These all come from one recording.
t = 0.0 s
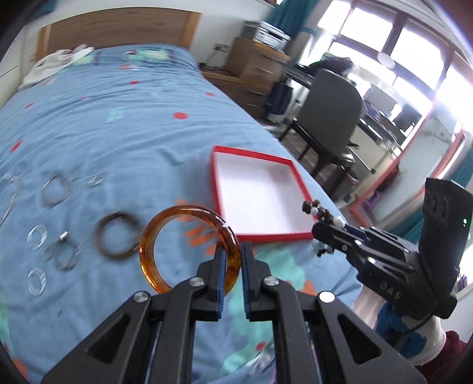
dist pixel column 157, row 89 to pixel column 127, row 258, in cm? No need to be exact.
~67 centimeters.
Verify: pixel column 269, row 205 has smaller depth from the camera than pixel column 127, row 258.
Nope.
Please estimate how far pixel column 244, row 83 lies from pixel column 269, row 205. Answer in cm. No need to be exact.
~161 centimeters.
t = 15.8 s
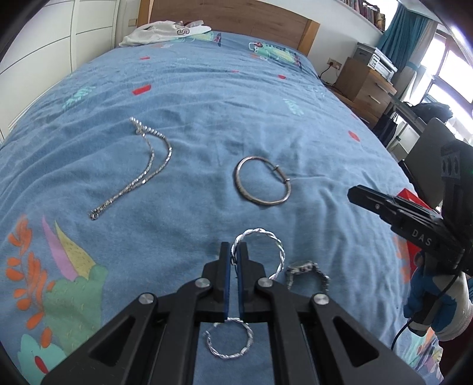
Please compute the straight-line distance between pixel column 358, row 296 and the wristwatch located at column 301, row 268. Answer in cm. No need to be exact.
~9 centimeters.
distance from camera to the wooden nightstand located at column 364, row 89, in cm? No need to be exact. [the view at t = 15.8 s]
~110 centimeters.
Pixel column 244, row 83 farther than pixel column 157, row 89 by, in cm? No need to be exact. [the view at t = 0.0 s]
~92 centimeters.
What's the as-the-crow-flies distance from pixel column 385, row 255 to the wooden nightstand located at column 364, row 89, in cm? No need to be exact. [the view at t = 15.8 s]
~171 centimeters.
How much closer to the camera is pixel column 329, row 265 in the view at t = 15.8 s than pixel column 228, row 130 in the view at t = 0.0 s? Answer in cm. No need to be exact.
34 centimeters.
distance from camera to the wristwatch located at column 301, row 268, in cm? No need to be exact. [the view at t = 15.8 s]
~15 centimeters.
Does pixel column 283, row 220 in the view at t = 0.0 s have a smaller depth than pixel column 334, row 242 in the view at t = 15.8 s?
Nope.
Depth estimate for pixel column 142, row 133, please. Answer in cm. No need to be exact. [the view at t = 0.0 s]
~38 centimeters.
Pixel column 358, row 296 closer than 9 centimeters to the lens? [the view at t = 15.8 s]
Nope.
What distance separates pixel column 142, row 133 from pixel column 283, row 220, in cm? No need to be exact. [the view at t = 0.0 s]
~38 centimeters.
